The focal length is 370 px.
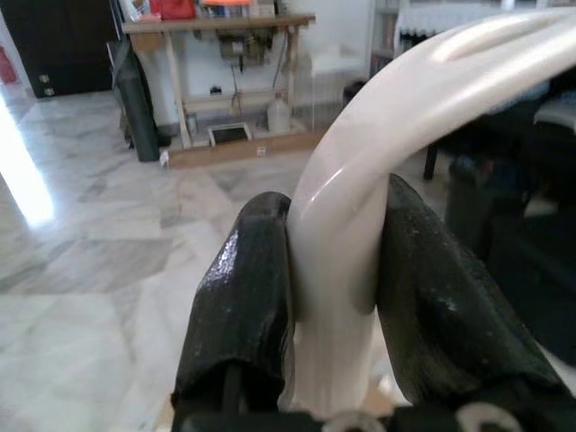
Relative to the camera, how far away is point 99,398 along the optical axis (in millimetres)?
875

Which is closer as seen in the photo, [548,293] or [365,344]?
[365,344]

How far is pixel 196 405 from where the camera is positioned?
0.085 m

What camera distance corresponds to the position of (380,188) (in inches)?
2.56

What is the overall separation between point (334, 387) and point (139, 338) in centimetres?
106.1

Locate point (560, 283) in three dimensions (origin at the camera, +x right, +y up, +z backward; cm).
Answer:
(62.7, -16.4, -84.0)

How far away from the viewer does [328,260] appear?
0.227 ft

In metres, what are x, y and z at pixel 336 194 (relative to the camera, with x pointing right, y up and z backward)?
(0.008, 0.003, -0.063)

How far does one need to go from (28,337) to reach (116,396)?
0.364 metres

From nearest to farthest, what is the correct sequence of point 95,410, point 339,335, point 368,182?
point 368,182 < point 339,335 < point 95,410

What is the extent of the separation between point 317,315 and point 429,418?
1.21 inches

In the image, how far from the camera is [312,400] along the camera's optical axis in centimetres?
9.1

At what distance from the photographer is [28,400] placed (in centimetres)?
87.6

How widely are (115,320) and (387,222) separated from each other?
117.3 centimetres

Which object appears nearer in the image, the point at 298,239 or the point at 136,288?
the point at 298,239

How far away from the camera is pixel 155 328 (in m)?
1.037

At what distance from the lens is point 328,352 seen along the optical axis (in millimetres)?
85

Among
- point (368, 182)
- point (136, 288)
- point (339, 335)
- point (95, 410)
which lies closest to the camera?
point (368, 182)

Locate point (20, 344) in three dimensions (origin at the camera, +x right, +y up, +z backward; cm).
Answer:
(-74.7, -36.7, -100.6)

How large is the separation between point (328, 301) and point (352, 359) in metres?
0.027

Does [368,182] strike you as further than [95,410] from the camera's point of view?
No

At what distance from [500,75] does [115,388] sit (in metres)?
1.049

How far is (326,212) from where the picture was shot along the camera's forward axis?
0.209 ft
